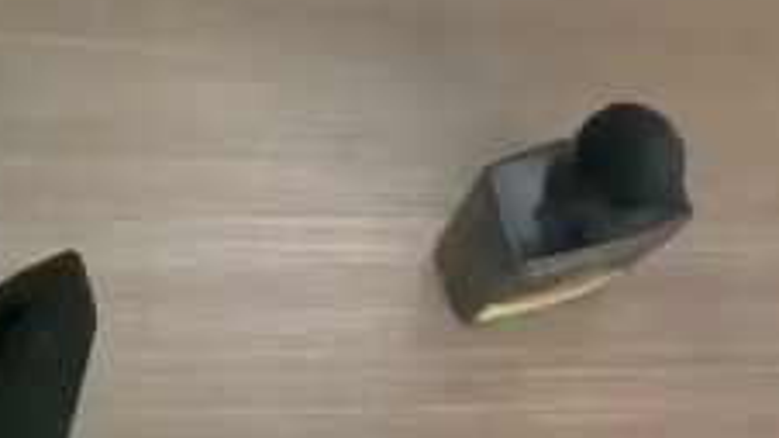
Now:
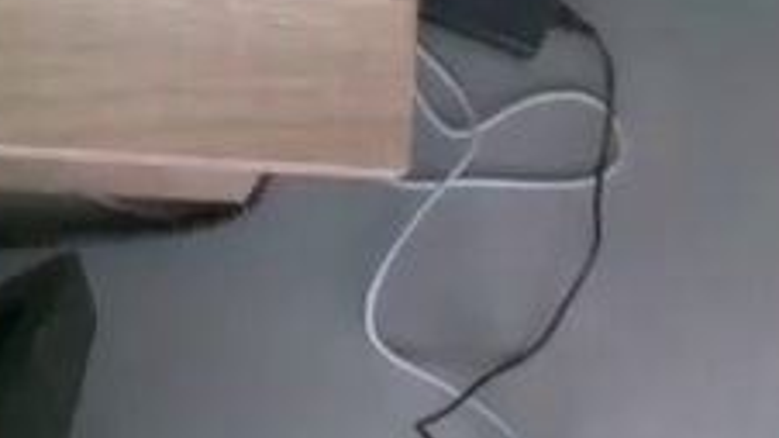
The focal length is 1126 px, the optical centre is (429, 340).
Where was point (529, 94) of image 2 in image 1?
hidden
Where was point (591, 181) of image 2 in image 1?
out of view
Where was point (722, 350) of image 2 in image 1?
out of view
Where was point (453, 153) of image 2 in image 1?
out of view
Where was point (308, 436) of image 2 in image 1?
out of view
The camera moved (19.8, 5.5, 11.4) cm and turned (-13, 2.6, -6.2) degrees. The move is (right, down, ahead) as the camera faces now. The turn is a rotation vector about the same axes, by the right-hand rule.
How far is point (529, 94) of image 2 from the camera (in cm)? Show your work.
Match in image 1: hidden, so can't triangulate
Estimated depth ~ 110.6 cm
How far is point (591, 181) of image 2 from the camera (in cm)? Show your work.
Match in image 1: out of view, so can't triangulate
Estimated depth ~ 113.2 cm
